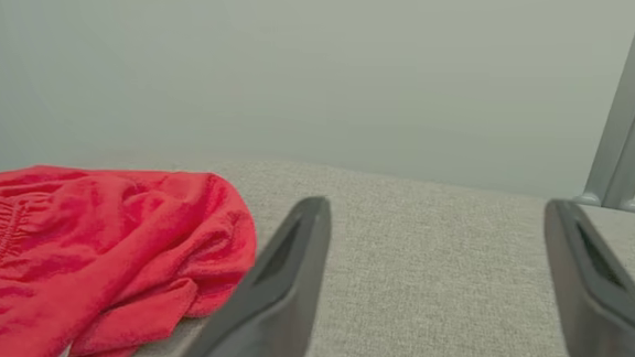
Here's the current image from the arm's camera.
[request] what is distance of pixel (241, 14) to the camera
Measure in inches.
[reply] 28.0 inches.
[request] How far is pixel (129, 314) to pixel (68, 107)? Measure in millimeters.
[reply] 648 millimeters.
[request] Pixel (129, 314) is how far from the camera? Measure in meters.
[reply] 0.263 meters.
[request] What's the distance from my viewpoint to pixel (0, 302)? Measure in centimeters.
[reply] 25.6 centimeters.
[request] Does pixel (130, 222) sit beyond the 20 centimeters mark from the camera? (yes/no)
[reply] Yes.
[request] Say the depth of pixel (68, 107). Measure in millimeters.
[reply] 833 millimeters.
